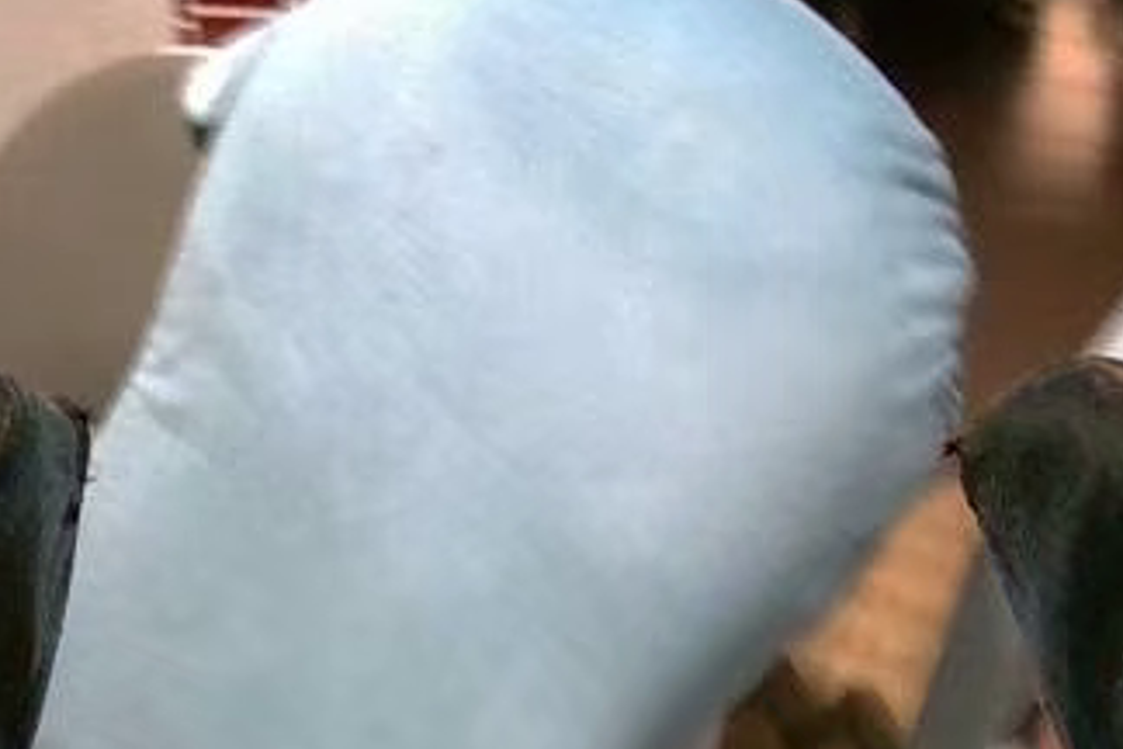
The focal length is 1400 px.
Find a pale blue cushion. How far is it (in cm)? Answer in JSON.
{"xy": [518, 466], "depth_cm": 48.7}
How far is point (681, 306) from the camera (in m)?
0.471
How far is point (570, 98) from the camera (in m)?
0.505
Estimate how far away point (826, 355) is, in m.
0.466
